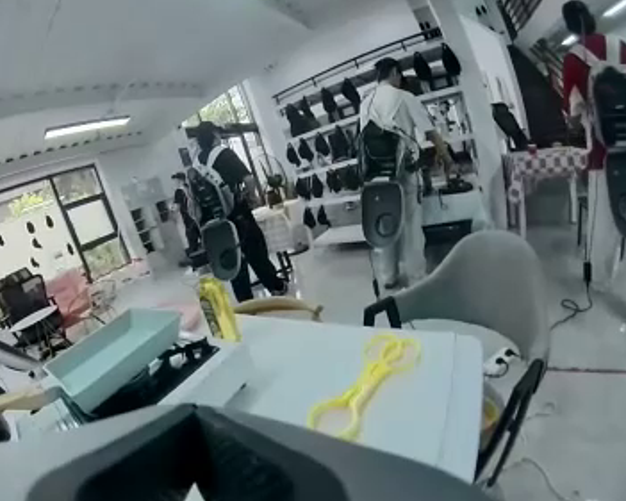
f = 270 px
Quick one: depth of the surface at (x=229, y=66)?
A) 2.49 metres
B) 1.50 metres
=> A)
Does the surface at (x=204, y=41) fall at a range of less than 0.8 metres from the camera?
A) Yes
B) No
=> B)
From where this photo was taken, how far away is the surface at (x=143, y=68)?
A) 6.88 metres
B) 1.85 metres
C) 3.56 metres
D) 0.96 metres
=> B)
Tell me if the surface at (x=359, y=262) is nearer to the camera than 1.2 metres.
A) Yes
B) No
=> B)
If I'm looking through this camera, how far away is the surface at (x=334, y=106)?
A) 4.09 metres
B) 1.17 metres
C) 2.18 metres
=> C)
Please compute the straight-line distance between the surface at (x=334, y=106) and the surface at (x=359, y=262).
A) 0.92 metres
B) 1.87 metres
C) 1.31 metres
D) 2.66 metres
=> C)
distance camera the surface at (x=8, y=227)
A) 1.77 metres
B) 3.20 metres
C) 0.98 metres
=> A)
